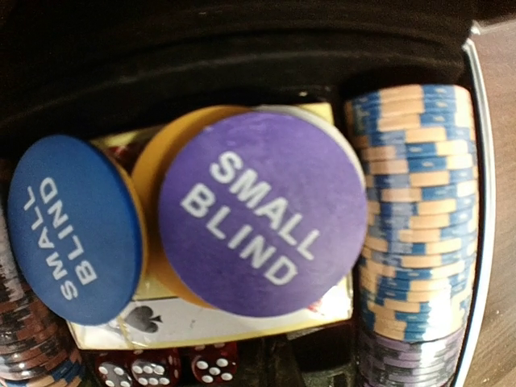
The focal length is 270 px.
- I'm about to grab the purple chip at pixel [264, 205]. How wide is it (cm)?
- Approximately 4.6cm.
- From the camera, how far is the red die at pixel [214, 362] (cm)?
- Approximately 8.0cm.
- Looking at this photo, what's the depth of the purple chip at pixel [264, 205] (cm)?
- Approximately 5.7cm.
